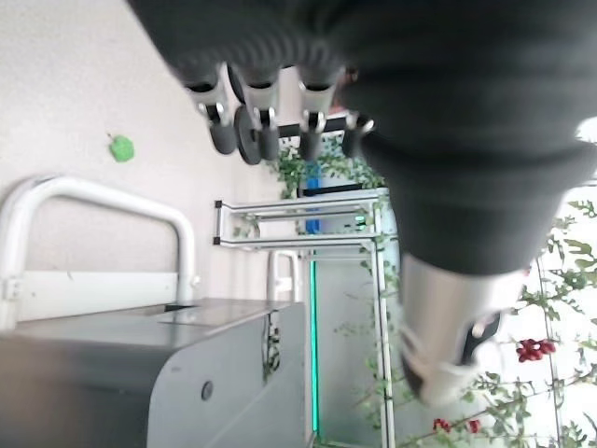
So how far is point [471, 171] from point [332, 46]? (in millimetres) Answer in JSON.

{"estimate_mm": 43}

Which is the more faraway one, point [332, 46] or point [179, 260]? Answer in JSON.

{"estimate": "point [179, 260]"}

Which has more distance from the camera: point [192, 195] or point [418, 47]? Answer in JSON.

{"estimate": "point [192, 195]"}

Estimate how far point [179, 260] lies from point [192, 195] in the physical scene. (in millimetres) Answer in JSON.

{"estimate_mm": 208}

